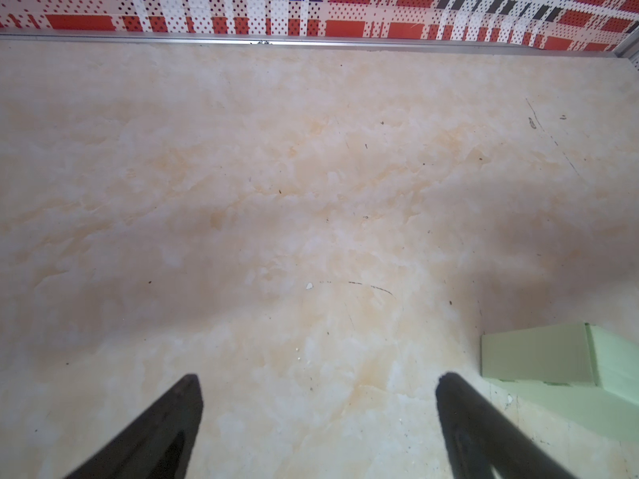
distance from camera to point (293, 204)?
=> Looks like 11.6 inches.
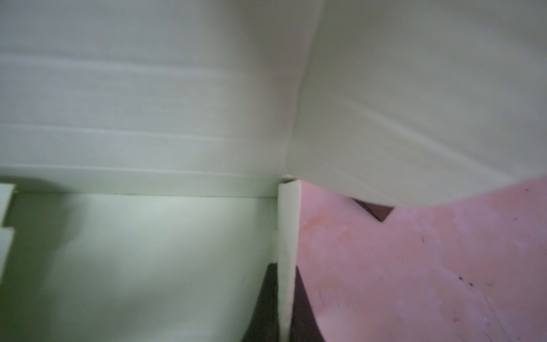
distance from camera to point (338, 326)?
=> Looks like 5.1 inches.
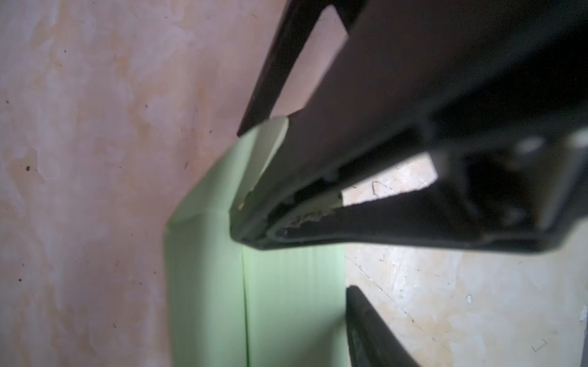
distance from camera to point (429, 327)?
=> Looks like 7.2 inches.
